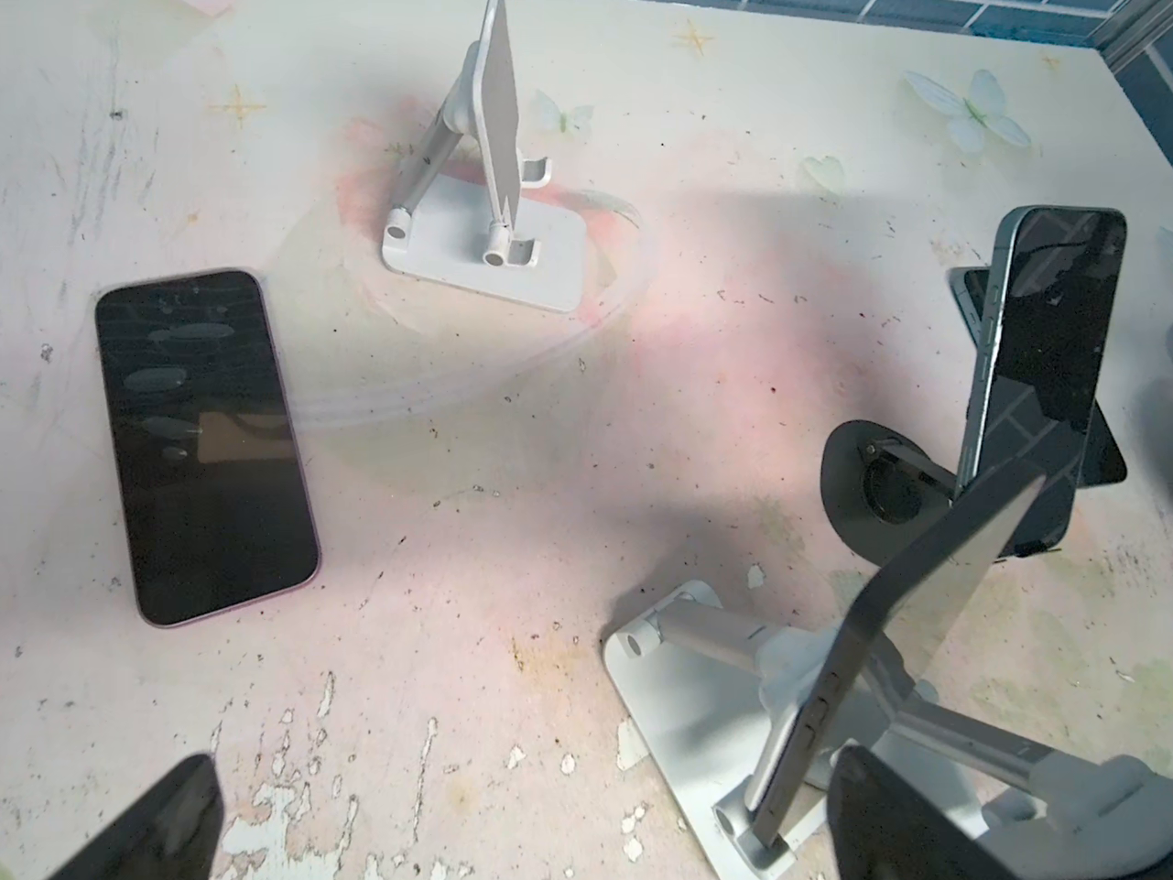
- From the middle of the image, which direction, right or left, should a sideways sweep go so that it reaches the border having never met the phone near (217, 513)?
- Right.
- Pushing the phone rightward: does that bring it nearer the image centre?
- Yes.
